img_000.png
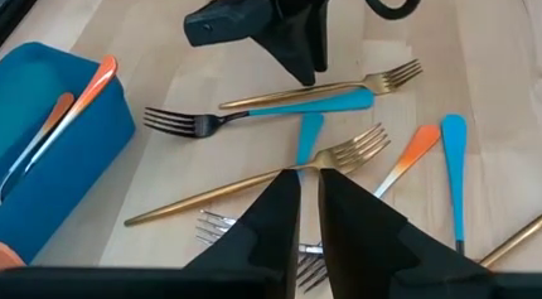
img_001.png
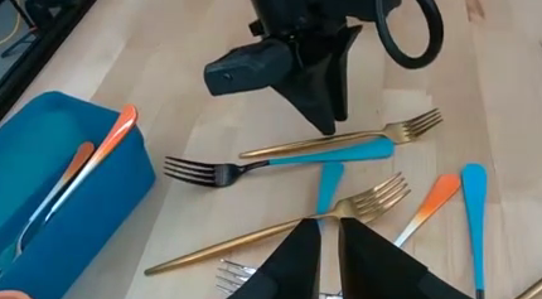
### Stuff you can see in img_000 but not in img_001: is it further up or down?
Down.

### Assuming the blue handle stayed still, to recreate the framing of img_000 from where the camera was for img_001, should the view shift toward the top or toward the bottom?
Toward the bottom.

